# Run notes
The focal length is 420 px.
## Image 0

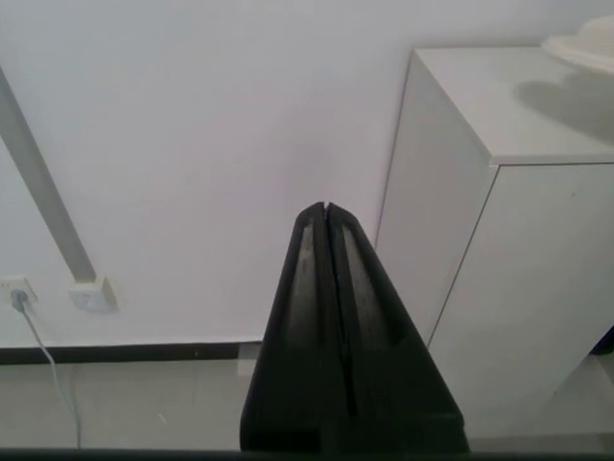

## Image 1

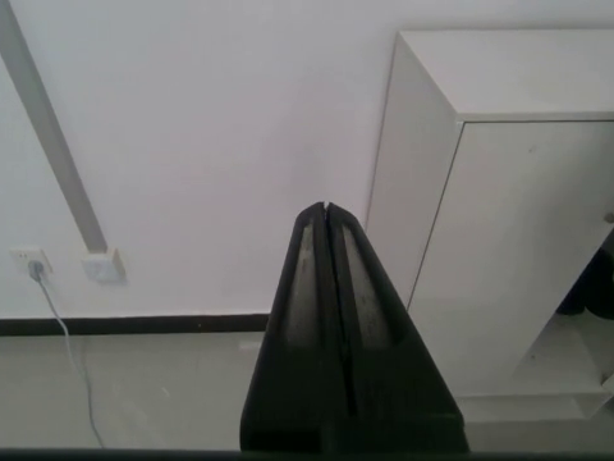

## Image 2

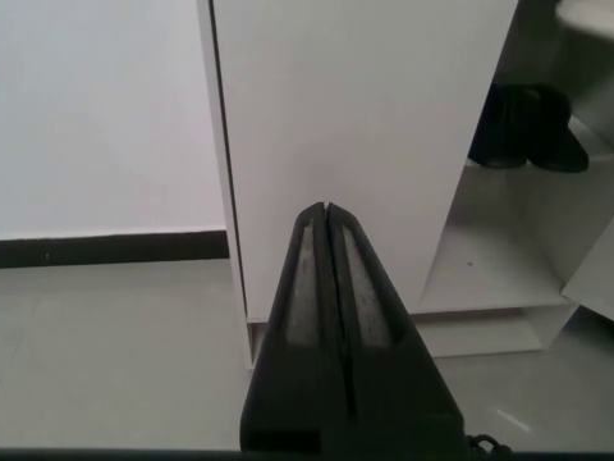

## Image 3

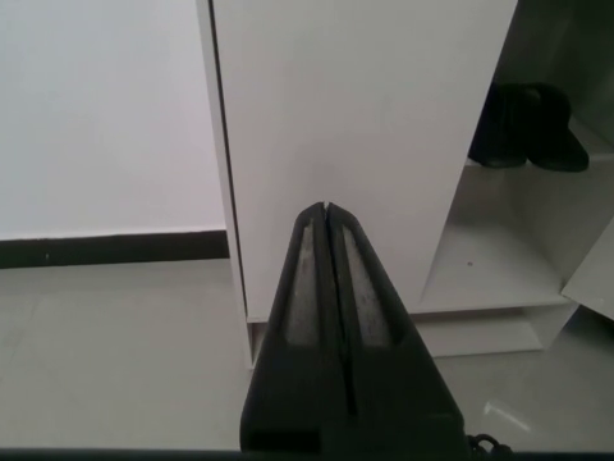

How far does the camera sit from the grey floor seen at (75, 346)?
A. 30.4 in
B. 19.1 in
A. 30.4 in
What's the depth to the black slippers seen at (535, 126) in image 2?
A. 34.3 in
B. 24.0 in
B. 24.0 in
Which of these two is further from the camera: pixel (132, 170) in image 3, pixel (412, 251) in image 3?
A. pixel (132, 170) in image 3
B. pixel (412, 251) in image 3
A. pixel (132, 170) in image 3
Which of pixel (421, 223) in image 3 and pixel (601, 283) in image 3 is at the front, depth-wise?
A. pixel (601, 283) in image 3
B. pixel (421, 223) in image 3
B. pixel (421, 223) in image 3
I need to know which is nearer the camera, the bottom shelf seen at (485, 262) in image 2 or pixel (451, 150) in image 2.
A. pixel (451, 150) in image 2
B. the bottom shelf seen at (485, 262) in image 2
A. pixel (451, 150) in image 2
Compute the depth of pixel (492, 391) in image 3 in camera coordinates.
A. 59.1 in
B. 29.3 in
B. 29.3 in
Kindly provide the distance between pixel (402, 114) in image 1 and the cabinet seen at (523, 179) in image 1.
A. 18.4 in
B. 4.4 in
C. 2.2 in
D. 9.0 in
D. 9.0 in
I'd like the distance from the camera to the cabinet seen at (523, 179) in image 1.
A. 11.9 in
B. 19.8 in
B. 19.8 in
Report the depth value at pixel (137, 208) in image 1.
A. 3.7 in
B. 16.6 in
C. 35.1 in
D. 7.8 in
C. 35.1 in
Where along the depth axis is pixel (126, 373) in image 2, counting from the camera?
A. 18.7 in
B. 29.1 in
B. 29.1 in
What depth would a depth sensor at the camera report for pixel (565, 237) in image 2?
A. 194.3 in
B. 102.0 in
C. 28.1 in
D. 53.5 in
C. 28.1 in
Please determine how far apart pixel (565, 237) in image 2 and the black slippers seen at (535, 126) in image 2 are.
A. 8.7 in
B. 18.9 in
A. 8.7 in
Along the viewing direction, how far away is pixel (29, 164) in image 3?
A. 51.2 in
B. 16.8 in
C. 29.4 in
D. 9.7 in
C. 29.4 in
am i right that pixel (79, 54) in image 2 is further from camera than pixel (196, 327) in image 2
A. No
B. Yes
A. No
